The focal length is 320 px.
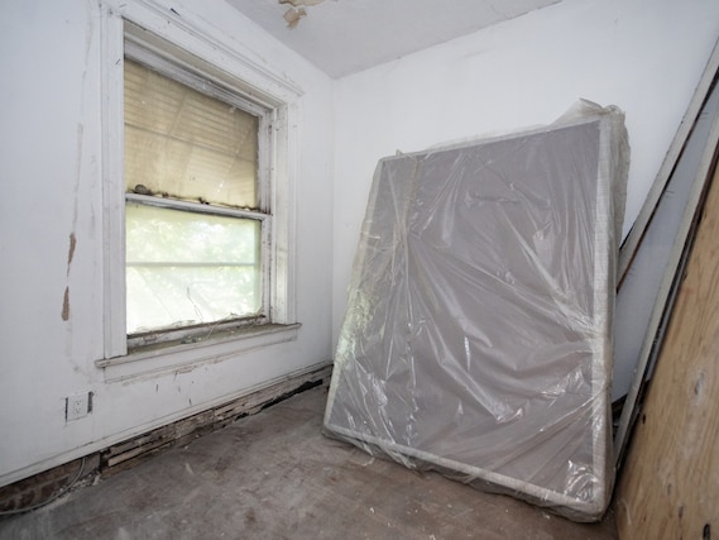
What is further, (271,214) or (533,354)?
(271,214)

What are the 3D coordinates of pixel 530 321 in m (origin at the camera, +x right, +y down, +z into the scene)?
(0.69, 0.21, 1.27)

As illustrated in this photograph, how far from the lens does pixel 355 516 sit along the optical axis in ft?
3.76

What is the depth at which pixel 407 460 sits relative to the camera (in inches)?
54.0

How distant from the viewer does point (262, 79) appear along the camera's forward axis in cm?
194

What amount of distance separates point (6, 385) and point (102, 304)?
36cm

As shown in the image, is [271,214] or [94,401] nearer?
[94,401]

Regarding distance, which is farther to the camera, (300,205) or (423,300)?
(300,205)

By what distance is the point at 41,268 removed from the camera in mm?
1225

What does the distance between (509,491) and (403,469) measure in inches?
16.6

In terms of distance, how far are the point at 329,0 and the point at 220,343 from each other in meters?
1.88

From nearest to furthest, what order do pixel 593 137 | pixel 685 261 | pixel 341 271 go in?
pixel 685 261
pixel 593 137
pixel 341 271

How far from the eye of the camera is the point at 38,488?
124 centimetres

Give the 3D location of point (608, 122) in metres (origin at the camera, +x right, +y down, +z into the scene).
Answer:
(1.02, -0.60, 1.28)

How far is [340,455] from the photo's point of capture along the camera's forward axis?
1.49 meters

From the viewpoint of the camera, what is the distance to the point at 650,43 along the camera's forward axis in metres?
1.41

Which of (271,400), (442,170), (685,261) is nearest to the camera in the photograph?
(685,261)

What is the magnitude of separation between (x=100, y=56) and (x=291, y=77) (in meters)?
1.03

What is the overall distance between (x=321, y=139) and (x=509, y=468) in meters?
2.20

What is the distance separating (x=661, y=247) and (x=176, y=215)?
2.35m

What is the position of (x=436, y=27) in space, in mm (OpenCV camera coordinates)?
(451, -1401, 1848)

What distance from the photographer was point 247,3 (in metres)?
1.72

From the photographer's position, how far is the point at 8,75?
1149mm
